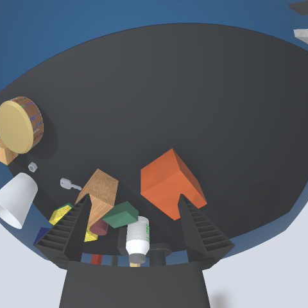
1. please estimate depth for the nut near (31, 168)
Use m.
0.202 m
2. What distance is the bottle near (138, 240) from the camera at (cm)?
23.4 cm
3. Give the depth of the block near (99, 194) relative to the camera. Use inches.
7.1 in
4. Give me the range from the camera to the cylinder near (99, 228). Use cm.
25.0 cm
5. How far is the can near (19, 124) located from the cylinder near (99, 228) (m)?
0.234 m
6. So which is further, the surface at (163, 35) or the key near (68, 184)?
the key near (68, 184)
